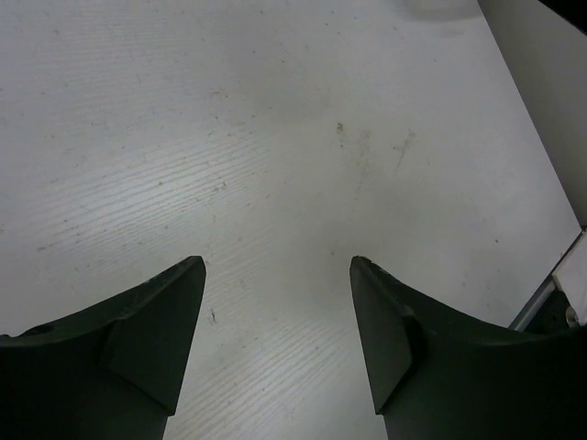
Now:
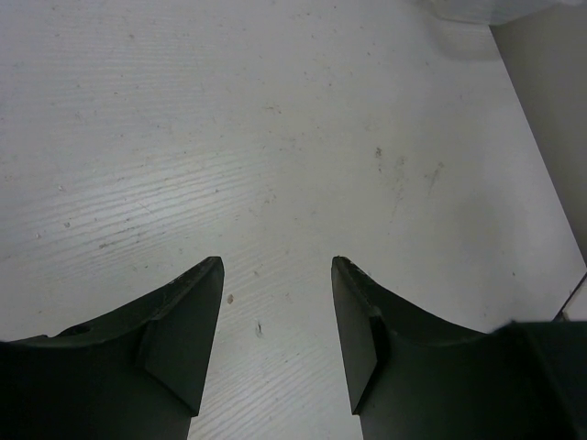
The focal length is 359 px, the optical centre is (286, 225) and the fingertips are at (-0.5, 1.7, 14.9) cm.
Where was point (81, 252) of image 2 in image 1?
[18, 256]
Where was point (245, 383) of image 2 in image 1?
[200, 371]
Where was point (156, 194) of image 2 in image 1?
[94, 193]
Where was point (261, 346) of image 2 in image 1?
[216, 334]
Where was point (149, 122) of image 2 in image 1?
[81, 120]
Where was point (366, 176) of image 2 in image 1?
[326, 154]
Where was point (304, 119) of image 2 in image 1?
[255, 101]
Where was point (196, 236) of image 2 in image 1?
[140, 231]
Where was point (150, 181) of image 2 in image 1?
[87, 180]
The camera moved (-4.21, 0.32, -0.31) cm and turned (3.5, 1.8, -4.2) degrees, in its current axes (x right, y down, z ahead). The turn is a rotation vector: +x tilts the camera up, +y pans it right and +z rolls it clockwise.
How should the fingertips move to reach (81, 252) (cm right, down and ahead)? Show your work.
Same point in image 1: (18, 256)
Lens distortion: small
With the camera's turn undone = (18, 256) rotated by (-3.5, -1.8, 4.2) degrees = (-4, 258)
Disparity in x = -4 - 81 = -85 px
Pixels from centre = -4 - 286 = -290 px
Depth = (focal length × move right - pixels from centre × move ahead) / disparity = (359 × (-4.21) - (-290) × (-0.31)) / (-85) = (-1511.39 - 89.9) / (-85) = -1601.29 / (-85) = 18.8 cm
Right of the camera ≈ -10.9 cm
Down from the camera ≈ 1.5 cm
From the fingertips = (right, down, depth) - fingertips = (-10.9, 1.5, 18.8) - (-0.5, 1.7, 14.9) = (-10.4, -0.2, 3.9) cm
Is that point where the fingertips would close? no
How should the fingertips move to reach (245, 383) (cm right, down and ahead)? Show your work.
Same point in image 1: (200, 371)
Lens distortion: small
With the camera's turn undone = (200, 371) rotated by (-3.5, -1.8, 4.2) degrees = (174, 391)
Disparity in x = 174 - 245 = -71 px
Pixels from centre = 174 - 286 = -112 px
Depth = (focal length × move right - pixels from centre × move ahead) / disparity = (359 × (-4.21) - (-112) × (-0.31)) / (-71) = (-1511.39 - 34.72) / (-71) = -1546.11 / (-71) = 21.8 cm
Right of the camera ≈ -2.5 cm
Down from the camera ≈ 9.7 cm
From the fingertips = (right, down, depth) - fingertips = (-2.5, 9.7, 21.8) - (-0.5, 1.7, 14.9) = (-2.0, 8.0, 6.9) cm
Is that point where the fingertips would close? no
